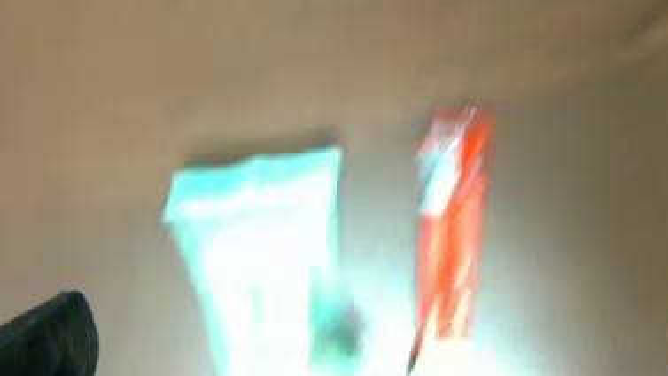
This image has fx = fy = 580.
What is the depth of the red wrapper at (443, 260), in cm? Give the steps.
Real span ≈ 12.9 cm
Opposite edges: (435, 342), (458, 111)
Apparent span = sqrt((458 - 435)^2 + (342 - 111)^2) = 232 px
Distance from the camera = focal length * real span / apparent span = 580 * 12.9 / 232 = 32.2 cm
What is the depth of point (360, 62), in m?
0.304
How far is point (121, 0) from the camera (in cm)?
30.3
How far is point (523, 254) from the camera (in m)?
0.314
